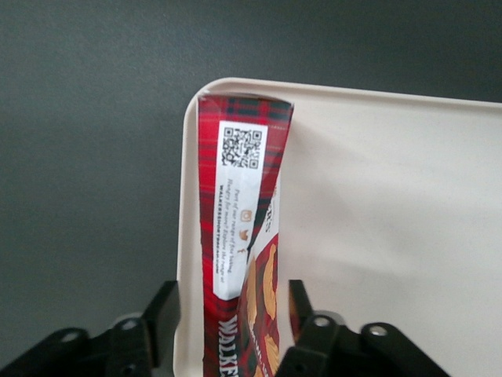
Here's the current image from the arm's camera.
Give me the in-plane correction for aiming the gripper at the tray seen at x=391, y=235. I need it in inches.
right by 5 inches, then up by 0 inches
Approach-axis distance from fingertips to the tray, please. I need it in inches.
3 inches
